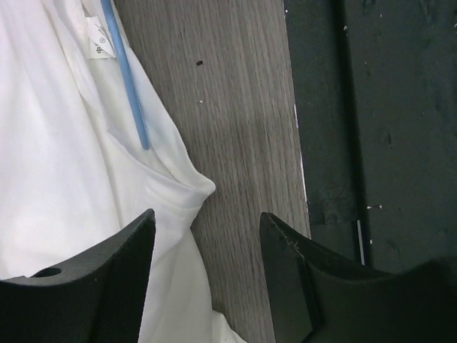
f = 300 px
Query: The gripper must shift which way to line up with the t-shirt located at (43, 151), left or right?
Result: Left, judging by the image.
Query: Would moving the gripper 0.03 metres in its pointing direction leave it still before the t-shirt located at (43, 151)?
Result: Yep
